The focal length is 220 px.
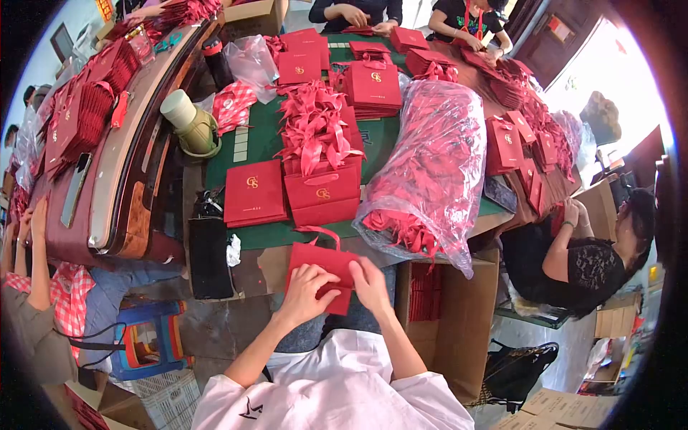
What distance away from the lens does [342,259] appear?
1.498 ft

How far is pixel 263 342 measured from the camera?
345 mm

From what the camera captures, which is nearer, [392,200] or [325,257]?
[392,200]

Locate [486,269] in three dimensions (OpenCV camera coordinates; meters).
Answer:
(0.519, 0.191, 0.609)

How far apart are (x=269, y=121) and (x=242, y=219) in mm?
297

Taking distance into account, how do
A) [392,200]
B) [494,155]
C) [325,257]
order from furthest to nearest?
1. [494,155]
2. [325,257]
3. [392,200]

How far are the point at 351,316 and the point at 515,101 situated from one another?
116.8cm

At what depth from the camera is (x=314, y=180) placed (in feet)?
1.352

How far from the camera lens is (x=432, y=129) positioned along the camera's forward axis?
18.52 inches

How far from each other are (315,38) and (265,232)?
2.252ft

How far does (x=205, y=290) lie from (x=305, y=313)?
259mm

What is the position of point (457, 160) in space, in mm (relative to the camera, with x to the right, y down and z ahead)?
(292, -124, 454)

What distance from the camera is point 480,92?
73.0 centimetres

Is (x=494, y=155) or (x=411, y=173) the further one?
(x=494, y=155)

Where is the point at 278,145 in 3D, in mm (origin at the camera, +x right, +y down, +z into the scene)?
(-147, -180, 554)

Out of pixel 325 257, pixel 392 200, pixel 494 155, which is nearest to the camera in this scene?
pixel 392 200

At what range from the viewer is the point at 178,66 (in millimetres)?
359

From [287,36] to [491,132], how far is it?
2.529ft

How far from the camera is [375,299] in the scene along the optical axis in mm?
378

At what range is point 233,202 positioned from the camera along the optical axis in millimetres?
464

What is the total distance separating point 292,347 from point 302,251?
241 mm

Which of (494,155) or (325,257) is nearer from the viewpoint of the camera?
(325,257)

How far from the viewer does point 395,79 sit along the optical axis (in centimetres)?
54.8
